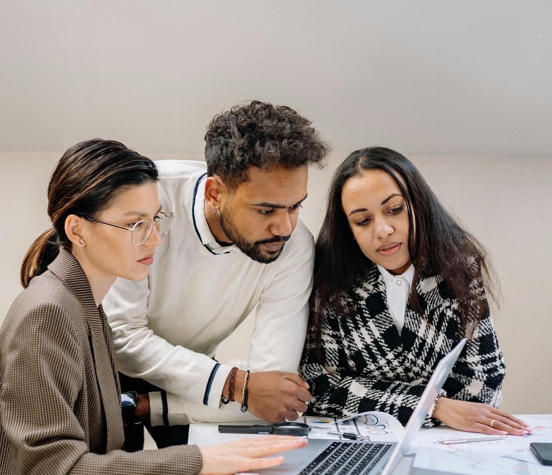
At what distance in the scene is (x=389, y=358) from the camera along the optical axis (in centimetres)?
175

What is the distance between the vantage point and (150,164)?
1395 mm

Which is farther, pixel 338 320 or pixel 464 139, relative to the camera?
pixel 464 139

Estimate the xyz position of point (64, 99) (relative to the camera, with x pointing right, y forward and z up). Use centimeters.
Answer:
(-86, 268, 56)

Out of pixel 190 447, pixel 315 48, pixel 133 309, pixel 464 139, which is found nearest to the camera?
pixel 190 447

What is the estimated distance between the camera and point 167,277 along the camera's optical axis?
5.87 feet

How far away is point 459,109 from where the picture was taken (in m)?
2.75

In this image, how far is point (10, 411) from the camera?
107 cm

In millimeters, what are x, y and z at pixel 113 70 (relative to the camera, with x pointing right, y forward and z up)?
(-631, 2551, 650)

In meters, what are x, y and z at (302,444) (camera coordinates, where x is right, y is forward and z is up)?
(0.05, 1.16, -0.38)

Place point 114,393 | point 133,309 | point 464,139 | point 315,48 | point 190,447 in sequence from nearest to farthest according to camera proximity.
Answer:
point 190,447, point 114,393, point 133,309, point 315,48, point 464,139

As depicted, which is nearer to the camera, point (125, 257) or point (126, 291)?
point (125, 257)

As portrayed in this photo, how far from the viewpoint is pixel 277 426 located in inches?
58.4

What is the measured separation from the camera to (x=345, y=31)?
240 centimetres

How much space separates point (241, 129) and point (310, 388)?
74cm

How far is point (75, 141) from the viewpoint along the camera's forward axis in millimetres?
2884

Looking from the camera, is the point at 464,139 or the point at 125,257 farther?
the point at 464,139

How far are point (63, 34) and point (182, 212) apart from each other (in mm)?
1040

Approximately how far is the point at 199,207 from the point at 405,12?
44.7 inches

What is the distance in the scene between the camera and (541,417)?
1.66 m

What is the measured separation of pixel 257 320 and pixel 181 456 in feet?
2.43

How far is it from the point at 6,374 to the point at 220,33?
1.67 m

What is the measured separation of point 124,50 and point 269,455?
70.8 inches
